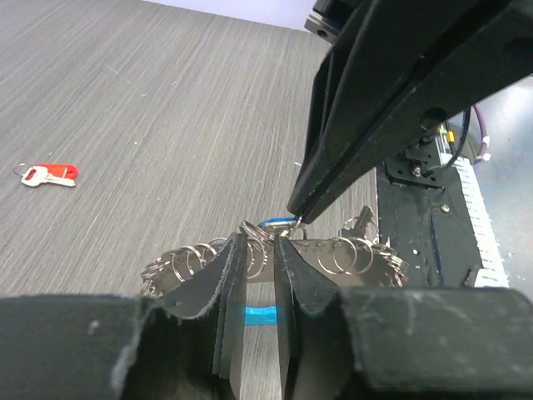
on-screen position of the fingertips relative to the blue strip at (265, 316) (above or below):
above
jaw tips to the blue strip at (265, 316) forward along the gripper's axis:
0.016 m
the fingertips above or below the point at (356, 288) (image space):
above
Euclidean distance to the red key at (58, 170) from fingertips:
0.295 m
